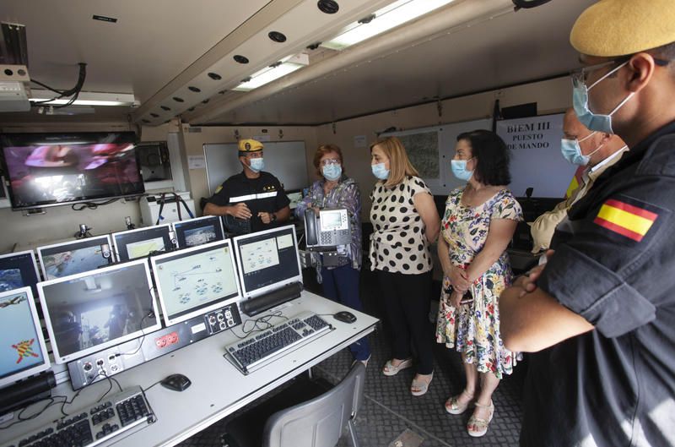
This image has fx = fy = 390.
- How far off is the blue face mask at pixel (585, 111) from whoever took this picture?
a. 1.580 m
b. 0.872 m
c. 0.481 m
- b. 0.872 m
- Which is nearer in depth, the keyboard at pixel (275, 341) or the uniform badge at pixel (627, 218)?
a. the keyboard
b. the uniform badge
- b. the uniform badge
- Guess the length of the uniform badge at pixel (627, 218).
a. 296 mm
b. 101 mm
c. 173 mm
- b. 101 mm
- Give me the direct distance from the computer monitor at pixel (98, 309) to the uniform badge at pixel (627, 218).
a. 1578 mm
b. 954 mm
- a. 1578 mm
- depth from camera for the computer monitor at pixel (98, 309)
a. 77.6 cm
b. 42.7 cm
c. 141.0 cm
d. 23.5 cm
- c. 141.0 cm
